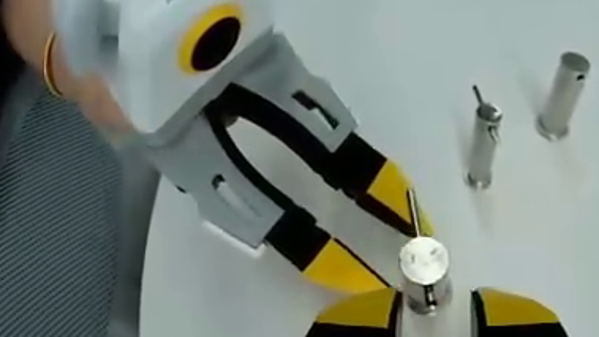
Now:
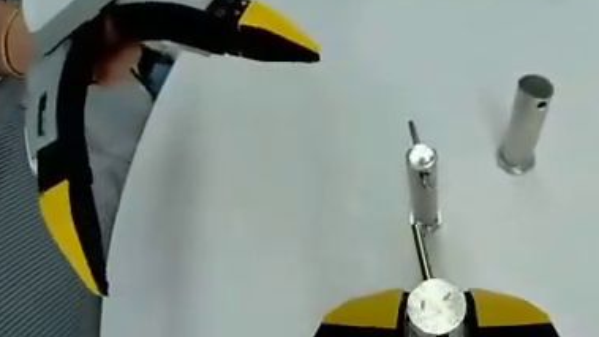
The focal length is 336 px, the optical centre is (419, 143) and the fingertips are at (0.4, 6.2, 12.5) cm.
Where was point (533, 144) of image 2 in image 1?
[569, 114]
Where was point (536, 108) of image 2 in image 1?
[575, 80]
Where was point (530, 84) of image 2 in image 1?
[570, 60]
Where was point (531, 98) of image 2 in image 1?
[571, 71]
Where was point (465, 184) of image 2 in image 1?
[509, 147]
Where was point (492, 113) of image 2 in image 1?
[528, 87]
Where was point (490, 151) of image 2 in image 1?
[530, 119]
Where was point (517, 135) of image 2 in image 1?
[556, 104]
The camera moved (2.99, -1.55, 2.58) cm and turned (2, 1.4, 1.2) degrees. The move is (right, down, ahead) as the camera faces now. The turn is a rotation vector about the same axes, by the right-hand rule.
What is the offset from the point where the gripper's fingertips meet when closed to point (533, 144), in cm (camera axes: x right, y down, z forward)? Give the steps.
In image 1: (569, 114)
Lens distortion: too large to triangulate
Depth ≈ 19.1 cm
Right of the camera ≈ 6.7 cm
Down from the camera ≈ 0.1 cm
From the fingertips = (right, down, depth) - fingertips = (6.7, 0.1, 19.1) - (0.4, 6.2, 12.5) = (6.3, -6.1, 6.6) cm
Between the fingers? no
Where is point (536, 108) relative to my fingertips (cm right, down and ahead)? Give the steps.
In image 1: (575, 80)
Lens distortion: too large to triangulate
Depth ≈ 16.6 cm
Right of the camera ≈ 6.1 cm
Down from the camera ≈ -1.8 cm
From the fingertips = (right, down, depth) - fingertips = (6.1, -1.8, 16.6) - (0.4, 6.2, 12.5) = (5.7, -8.0, 4.1) cm
Between the fingers? no
